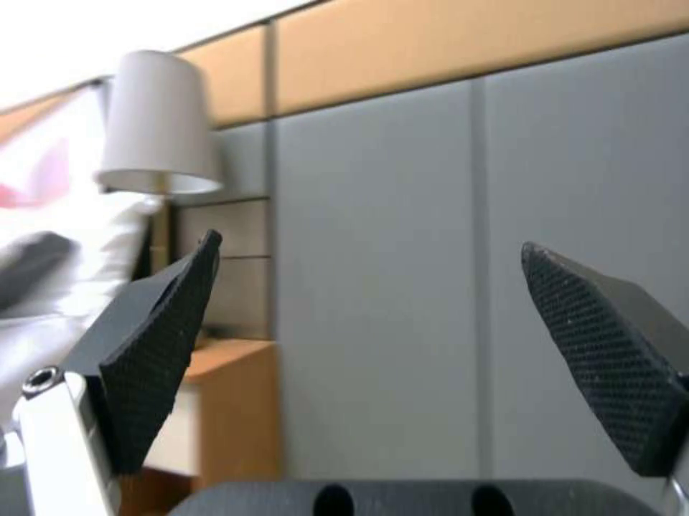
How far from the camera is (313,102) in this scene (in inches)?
37.42

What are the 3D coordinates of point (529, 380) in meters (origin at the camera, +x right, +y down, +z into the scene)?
(0.392, 0.199, 0.751)

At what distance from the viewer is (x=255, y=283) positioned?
1.039 metres

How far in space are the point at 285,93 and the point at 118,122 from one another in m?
0.411

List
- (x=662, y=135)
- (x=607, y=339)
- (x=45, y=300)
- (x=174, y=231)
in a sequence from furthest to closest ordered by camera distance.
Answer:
(x=174, y=231) > (x=45, y=300) > (x=662, y=135) > (x=607, y=339)

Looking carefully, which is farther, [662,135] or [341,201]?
[341,201]

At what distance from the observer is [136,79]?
805mm

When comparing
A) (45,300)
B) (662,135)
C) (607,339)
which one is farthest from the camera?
(45,300)

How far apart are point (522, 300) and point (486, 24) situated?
462mm

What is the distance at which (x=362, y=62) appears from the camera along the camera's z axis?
0.893 metres

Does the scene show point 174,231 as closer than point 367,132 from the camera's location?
No

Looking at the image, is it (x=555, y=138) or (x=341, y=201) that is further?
(x=341, y=201)

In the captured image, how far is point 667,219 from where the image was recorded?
2.142 ft

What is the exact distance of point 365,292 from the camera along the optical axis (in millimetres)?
903

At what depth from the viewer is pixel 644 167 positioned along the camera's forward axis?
66.6 centimetres

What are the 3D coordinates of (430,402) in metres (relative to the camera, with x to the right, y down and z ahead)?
(0.200, 0.262, 0.840)

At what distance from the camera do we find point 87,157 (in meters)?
1.052

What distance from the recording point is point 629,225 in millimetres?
677

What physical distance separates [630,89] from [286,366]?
92.1 centimetres

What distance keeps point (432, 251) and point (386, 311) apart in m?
0.159

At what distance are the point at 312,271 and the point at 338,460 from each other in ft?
1.269

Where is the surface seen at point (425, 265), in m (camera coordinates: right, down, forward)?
(0.189, 0.016, 0.839)

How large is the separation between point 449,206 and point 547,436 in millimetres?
424
